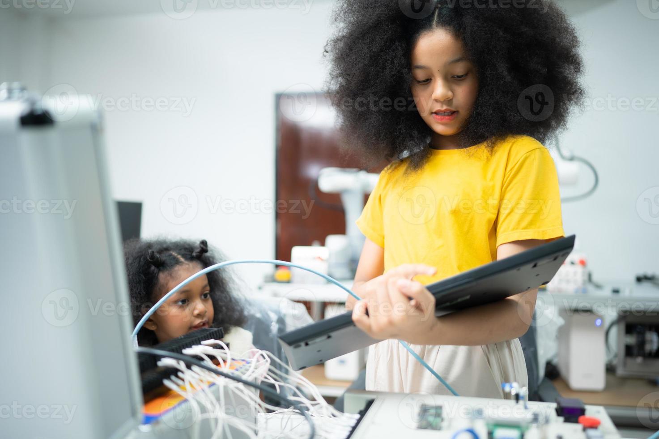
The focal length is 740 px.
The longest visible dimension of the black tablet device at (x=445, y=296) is 0.41 metres.
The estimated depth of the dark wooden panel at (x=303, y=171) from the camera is 4.07 metres.
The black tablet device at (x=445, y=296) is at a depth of 1.00 metres.
